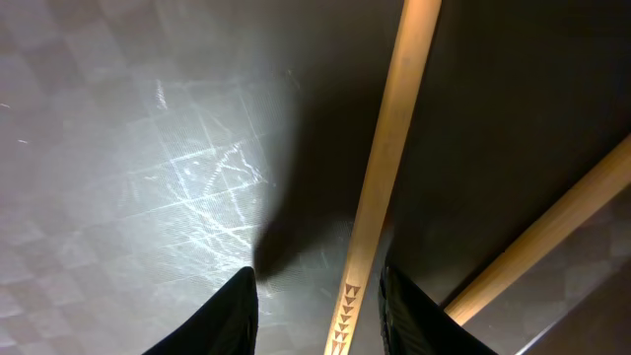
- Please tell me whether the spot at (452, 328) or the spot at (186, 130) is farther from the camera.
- The spot at (186, 130)
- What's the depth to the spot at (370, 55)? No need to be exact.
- Around 8 cm
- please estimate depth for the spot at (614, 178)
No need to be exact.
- Around 8 cm
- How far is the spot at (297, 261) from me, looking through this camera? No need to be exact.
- Around 10 cm
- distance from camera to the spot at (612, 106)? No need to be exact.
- Around 8 cm
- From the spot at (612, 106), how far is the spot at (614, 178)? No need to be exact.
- Around 2 cm
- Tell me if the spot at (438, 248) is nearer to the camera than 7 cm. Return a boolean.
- False
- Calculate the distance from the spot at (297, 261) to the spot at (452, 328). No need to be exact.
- Around 5 cm
